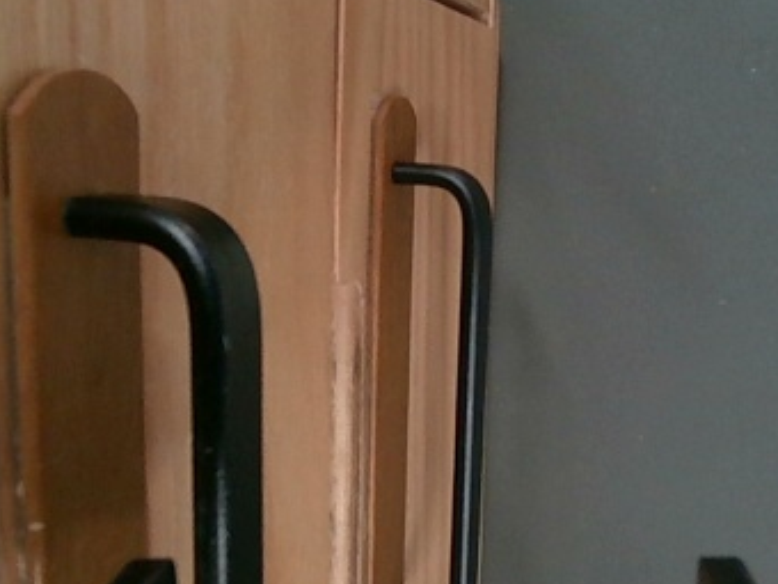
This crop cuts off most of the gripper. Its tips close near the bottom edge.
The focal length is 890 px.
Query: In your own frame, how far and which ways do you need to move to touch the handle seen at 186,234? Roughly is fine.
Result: About 39 millimetres to the left, 60 millimetres up and 3 millimetres back.
